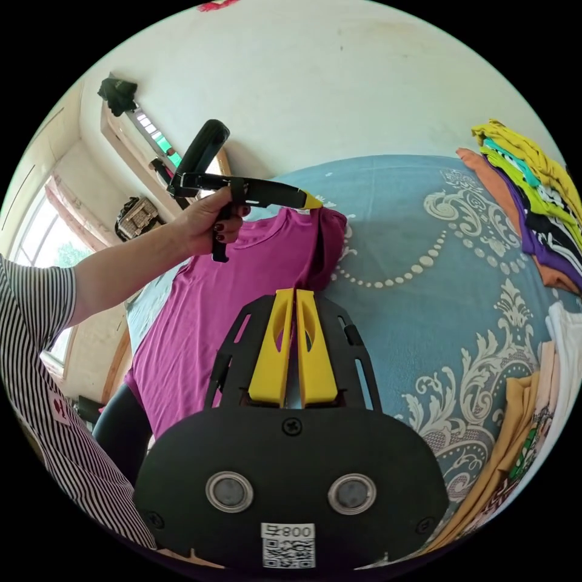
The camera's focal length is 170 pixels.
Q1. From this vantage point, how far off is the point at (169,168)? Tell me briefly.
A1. 85.5 centimeters.

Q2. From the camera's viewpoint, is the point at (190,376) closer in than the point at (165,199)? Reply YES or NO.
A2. YES

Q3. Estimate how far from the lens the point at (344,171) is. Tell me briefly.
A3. Roughly 45.3 centimeters.

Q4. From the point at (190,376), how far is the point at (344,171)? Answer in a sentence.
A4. I'd say 70.2 centimeters.

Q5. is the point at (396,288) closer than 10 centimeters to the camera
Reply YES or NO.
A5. NO

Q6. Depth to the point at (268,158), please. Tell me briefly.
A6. 67.3 centimeters from the camera.

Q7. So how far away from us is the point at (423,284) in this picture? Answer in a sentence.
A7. The depth is 19.0 centimeters.

